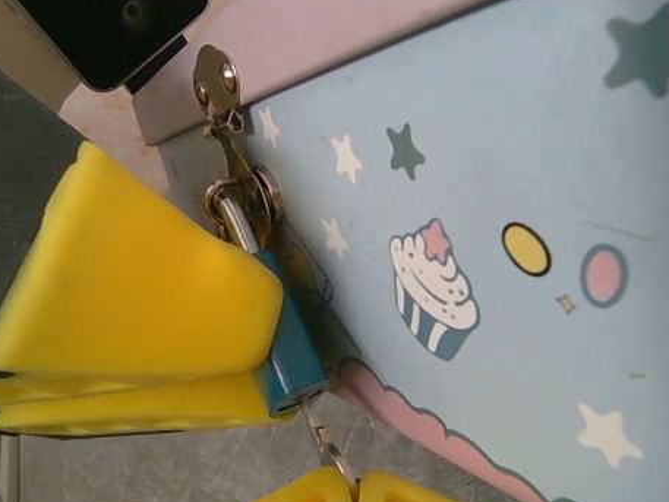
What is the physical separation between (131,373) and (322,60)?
1.99 inches

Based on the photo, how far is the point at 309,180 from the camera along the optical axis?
0.086 metres

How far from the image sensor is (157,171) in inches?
27.08

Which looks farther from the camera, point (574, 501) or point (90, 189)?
point (90, 189)

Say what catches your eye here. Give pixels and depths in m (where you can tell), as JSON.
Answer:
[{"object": "small teal-blue padlock", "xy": [290, 354], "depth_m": 0.091}, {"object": "light-blue cartoon tin", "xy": [543, 230], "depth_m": 0.052}, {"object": "thin silvery key", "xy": [322, 436]}]

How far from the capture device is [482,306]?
6.2 centimetres

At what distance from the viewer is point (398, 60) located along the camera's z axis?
0.061 meters

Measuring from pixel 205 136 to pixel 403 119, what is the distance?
66 mm

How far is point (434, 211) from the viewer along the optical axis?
0.063 metres

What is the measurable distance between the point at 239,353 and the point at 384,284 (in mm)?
26

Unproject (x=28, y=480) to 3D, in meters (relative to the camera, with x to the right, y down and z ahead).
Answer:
(-0.237, 0.178, 0.441)

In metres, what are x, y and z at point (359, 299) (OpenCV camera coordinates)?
(0.004, 0.007, 0.084)

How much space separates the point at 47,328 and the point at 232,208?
3.7 centimetres

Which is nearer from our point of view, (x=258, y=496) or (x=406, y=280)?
(x=406, y=280)

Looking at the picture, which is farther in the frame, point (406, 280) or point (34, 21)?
point (34, 21)

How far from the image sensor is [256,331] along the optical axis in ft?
0.290

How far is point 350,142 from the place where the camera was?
0.239ft

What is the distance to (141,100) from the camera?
0.531 feet
